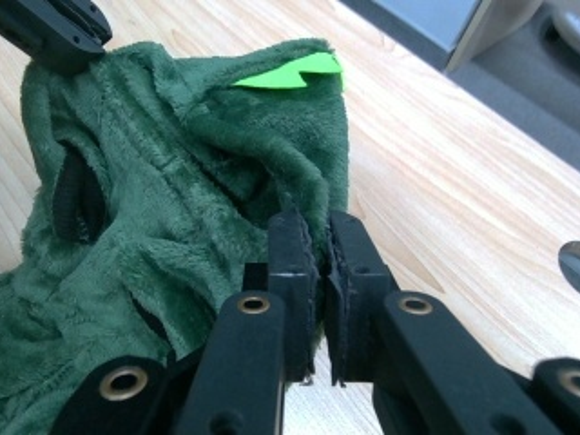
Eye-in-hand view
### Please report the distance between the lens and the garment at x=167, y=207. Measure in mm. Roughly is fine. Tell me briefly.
Close to 130 mm.

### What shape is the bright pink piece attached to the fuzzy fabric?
It's bright green, not pink; it's a jagged, pointed shape.

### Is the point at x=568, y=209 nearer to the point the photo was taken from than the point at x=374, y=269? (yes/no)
no

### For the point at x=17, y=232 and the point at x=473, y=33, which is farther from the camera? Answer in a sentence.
My answer is the point at x=473, y=33.

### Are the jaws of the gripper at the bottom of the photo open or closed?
The jaws are nearly closed, pinching the fabric between them.

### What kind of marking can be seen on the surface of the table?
The table has a light wood-grain pattern of fine streaks.

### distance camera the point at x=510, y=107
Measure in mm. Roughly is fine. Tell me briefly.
Roughly 1236 mm from the viewpoint.

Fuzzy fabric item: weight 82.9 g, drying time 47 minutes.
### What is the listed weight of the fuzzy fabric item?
82.9 g

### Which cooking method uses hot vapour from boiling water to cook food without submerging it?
Steaming

